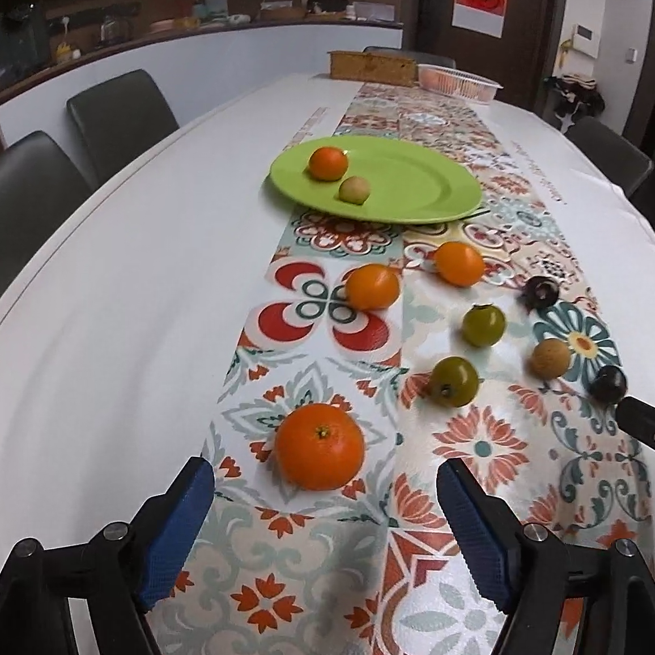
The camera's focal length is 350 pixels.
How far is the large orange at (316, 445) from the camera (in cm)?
15.6
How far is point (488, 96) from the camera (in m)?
0.706
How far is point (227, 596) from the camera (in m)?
0.131
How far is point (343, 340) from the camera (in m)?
0.212
